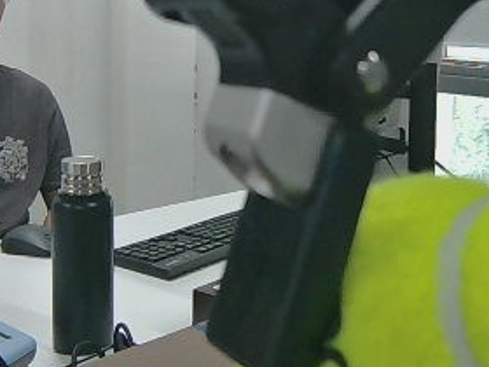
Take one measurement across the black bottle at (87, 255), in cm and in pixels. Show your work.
True size ~ 6.7 cm
Edge pixels: (53, 255), (112, 255)
Size in pixels = 112 - 53 = 59 px
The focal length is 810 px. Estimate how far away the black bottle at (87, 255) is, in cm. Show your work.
Depth = focal length * true size / size in pixels = 810 * 6.7 / 59 = 92.0 cm
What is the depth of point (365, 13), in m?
0.107
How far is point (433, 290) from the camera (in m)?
0.104
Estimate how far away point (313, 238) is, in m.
0.107
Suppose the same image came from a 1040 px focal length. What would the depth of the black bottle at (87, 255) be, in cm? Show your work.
Depth = focal length * true size / size in pixels = 1040 * 6.7 / 59 = 118.1 cm
